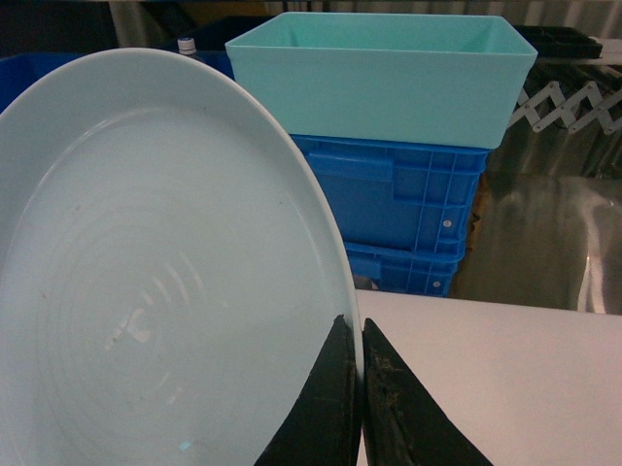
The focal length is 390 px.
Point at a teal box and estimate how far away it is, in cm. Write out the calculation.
Location: (404, 78)
Opposite edges: (233, 71), (522, 83)
Span in pixels = sqrt((522 - 233)^2 + (83 - 71)^2) = 289 px
True span: about 30.9 cm
Depth = focal length * true span / span in pixels = 390 * 30.9 / 289 = 41.7 cm
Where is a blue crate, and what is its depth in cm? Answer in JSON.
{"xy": [396, 194], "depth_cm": 50.0}
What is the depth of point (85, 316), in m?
0.140
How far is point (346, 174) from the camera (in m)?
0.483
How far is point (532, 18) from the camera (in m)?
1.548
